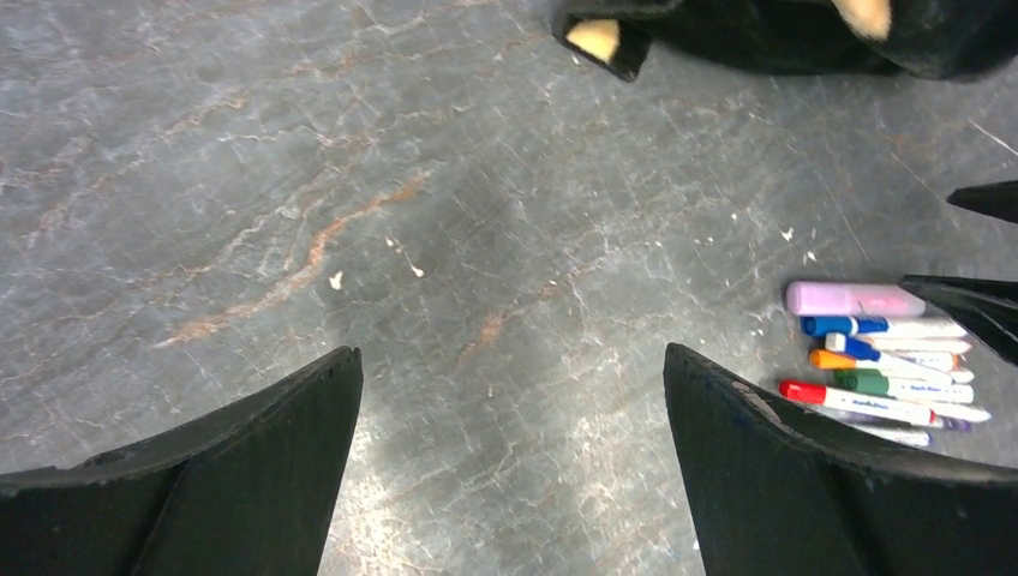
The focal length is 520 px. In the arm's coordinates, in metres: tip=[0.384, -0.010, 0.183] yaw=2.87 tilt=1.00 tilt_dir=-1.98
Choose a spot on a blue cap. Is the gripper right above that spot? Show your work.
Blue cap: pixel (818, 324)
Spot straight below the gripper: (457, 350)
Error right in the image ≈ 0.253 m
Error up in the image ≈ 0.015 m
Image right, in the arm's axes = (cos(yaw), sin(yaw)) = (cos(2.87), sin(2.87)) = (-0.963, 0.268)
Image up, in the arm's axes = (-sin(yaw), cos(yaw)) = (-0.268, -0.963)
Move = error right × image right + error up × image up = 0.253 × (-0.963, 0.268) + 0.015 × (-0.268, -0.963) = (-0.248, 0.053) m
Goal = tip + move = (0.384, -0.010) + (-0.248, 0.053) = (0.136, 0.043) m
Length of the move = √((-0.248)² + 0.053²) = 0.254 m
Lined up (within 0.02 m)? 0.254 ≥ 0.02, so no
